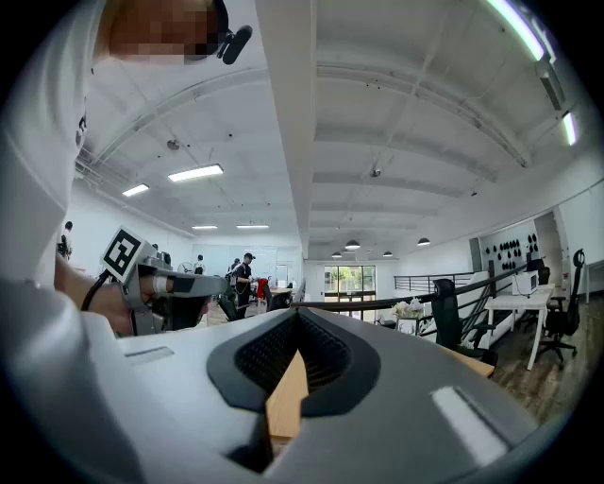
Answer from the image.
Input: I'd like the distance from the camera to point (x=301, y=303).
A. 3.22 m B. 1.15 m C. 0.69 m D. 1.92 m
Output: B
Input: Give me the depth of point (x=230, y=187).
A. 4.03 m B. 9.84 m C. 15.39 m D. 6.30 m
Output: A
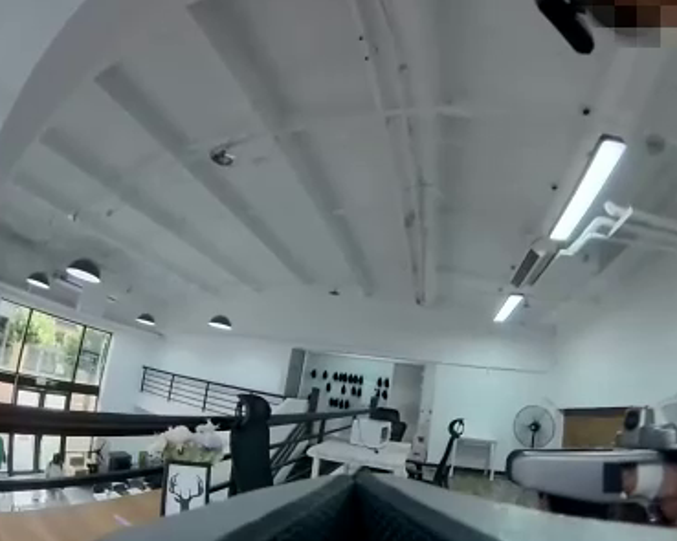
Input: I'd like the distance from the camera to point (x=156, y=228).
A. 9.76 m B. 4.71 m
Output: B
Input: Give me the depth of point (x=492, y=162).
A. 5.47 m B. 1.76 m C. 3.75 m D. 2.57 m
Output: D
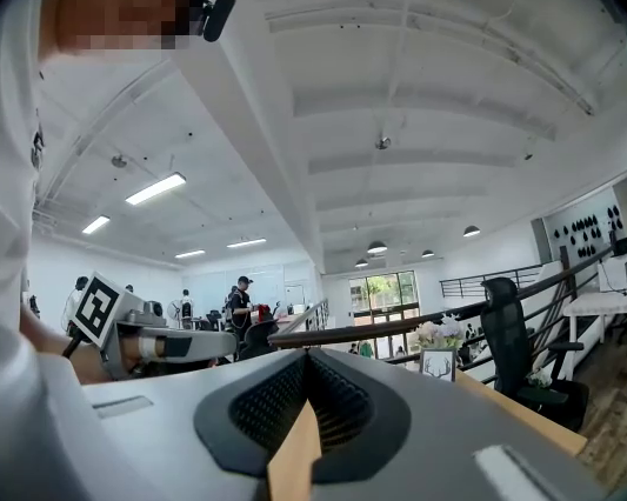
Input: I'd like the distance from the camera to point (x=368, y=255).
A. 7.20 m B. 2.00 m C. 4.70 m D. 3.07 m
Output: A
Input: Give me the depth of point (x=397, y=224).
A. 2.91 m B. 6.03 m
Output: B
